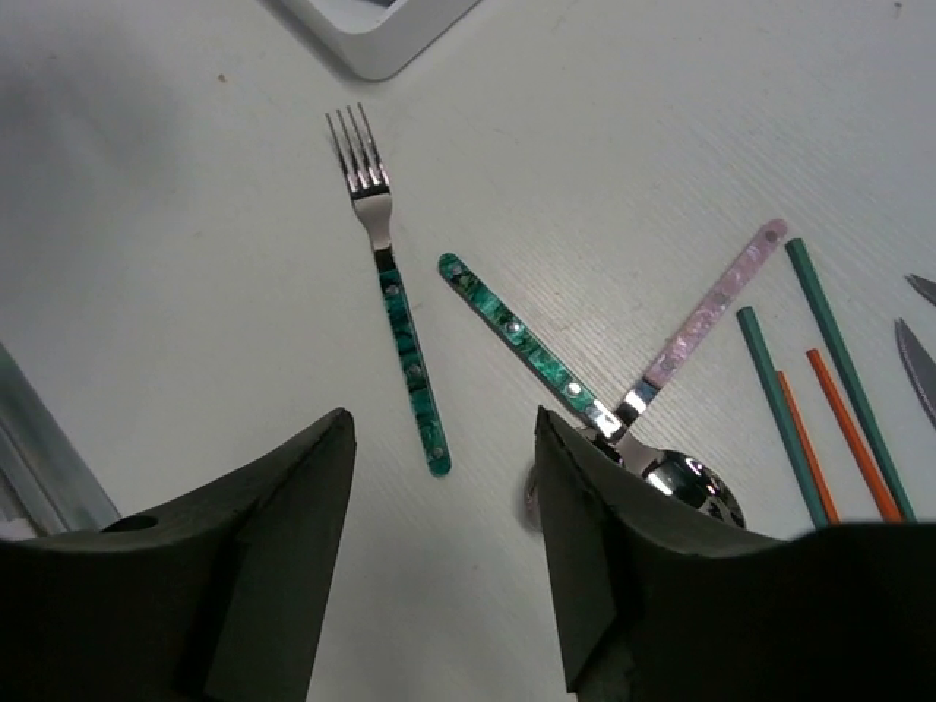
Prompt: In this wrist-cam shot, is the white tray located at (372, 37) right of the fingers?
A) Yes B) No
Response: B

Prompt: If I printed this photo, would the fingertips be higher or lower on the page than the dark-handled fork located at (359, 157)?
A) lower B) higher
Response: A

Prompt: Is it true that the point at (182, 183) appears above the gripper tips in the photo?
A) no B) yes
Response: B

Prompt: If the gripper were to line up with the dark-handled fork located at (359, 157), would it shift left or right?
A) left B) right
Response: A

